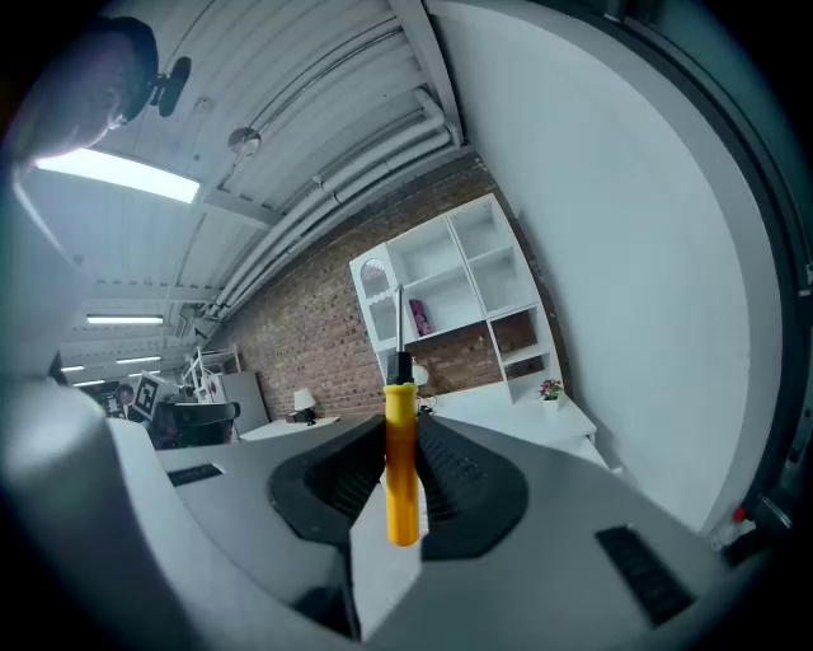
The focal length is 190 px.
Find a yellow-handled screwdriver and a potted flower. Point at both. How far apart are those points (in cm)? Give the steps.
Yellow-handled screwdriver: at (399, 412), depth: about 10.3 cm
Potted flower: at (551, 392), depth: about 73.3 cm
Difference in the image plane: about 74.0 cm
Depth difference = 73.3 - 10.3 = 63.0 cm
Total distance = sqrt(difference in the image plane^2 + depth difference^2) = sqrt(74.0^2 + 63.0^2) = 97.2 cm
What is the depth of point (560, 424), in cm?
61.7
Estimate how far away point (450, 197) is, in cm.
135.8
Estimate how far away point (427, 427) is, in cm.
8.9
